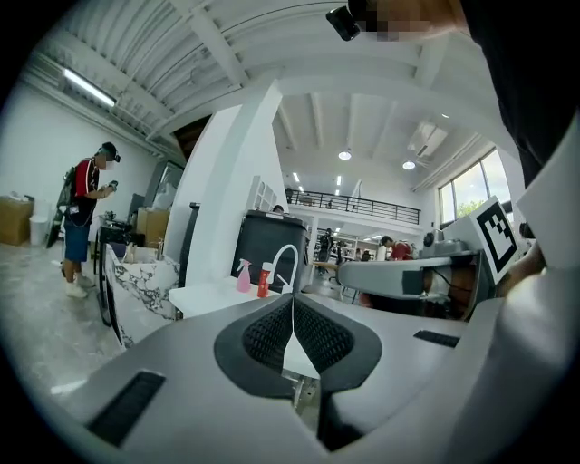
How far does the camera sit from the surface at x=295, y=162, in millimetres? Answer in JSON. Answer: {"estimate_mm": 6776}
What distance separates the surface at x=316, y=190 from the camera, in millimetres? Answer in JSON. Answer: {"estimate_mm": 7383}
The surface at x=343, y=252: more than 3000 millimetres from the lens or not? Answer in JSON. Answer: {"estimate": true}
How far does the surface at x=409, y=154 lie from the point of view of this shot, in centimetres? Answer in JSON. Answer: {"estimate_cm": 456.0}
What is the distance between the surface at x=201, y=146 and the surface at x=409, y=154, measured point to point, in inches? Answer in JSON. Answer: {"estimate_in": 298.8}
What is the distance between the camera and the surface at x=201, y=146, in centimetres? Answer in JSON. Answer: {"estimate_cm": 141.3}
